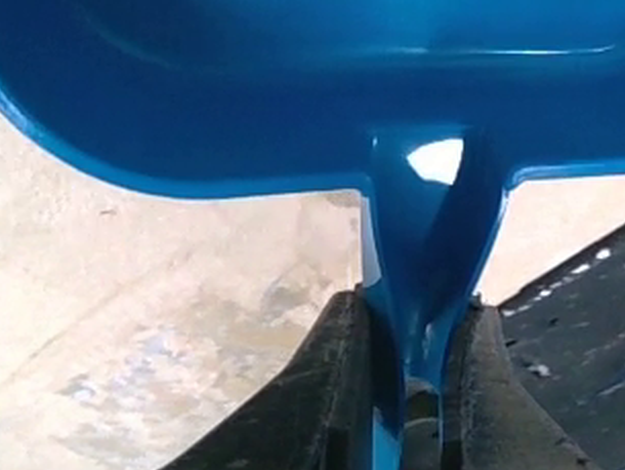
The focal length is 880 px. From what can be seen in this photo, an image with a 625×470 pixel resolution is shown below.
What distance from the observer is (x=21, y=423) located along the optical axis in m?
0.326

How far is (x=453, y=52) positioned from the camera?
0.443 feet

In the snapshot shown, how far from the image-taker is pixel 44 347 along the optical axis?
0.926 ft

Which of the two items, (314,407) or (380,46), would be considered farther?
(380,46)

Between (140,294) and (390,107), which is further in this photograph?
(140,294)

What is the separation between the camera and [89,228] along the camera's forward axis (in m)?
0.233

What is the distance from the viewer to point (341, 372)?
0.108 meters

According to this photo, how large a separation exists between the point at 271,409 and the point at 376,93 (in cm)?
5.4

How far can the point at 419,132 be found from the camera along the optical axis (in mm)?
127

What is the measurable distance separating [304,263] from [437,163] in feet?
0.401

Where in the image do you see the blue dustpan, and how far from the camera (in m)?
(195, 17), 0.132 m

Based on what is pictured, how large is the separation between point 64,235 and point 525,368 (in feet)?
0.488

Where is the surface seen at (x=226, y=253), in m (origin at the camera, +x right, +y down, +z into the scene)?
(-0.021, 0.004, 0.241)

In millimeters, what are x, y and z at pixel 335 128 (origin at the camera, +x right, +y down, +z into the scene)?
(4, -16, 129)

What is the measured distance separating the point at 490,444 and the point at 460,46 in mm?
70

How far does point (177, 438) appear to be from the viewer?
341 millimetres

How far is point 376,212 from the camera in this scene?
0.412 ft

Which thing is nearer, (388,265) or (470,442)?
(470,442)
